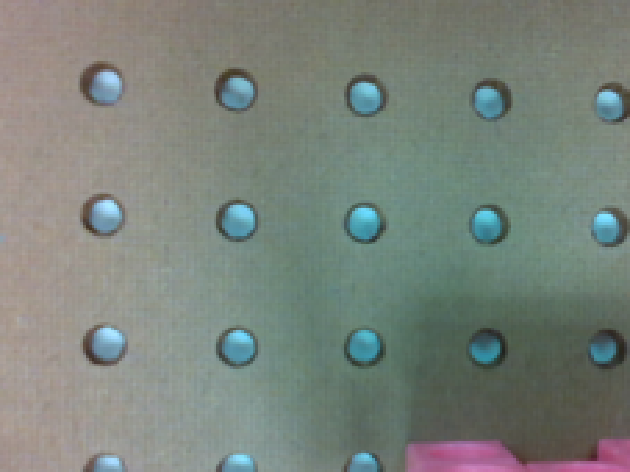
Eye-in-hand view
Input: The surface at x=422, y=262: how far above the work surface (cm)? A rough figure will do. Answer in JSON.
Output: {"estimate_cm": 0}
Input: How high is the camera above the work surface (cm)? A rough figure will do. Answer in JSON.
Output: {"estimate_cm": 17}
